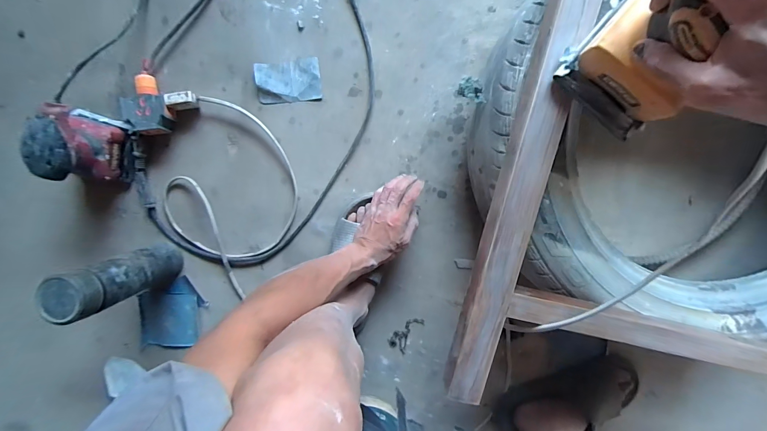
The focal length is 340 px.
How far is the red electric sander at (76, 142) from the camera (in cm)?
55.6
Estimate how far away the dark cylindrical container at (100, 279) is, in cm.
55.6
